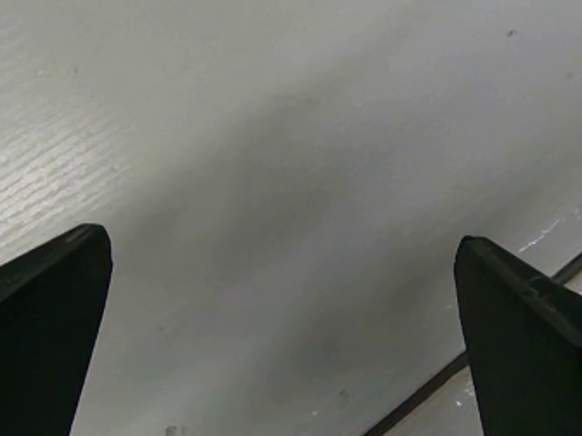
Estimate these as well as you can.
### Along the viewing direction, how far away is the bare table near (272, 63)?
About 0.242 m.

### Determine the distance from the bare table near (272, 63) to the surface at (390, 429).
About 0.140 m.

### Let me check the distance from the surface at (232, 239) to the surface at (116, 192).
About 0.043 m.

### how far away is the surface at (390, 429) from the camera in this shot
About 0.253 m.

### Answer this for the image: the surface at (326, 371) closer to the camera than the surface at (45, 409)?
No.

### How far does the surface at (12, 158) lie from the point of view of this shot?
About 0.225 m.

### Depth of the surface at (116, 192) from the viewer?
About 0.232 m.

### What's the distance from my viewpoint to the surface at (232, 239)?
About 0.241 m.

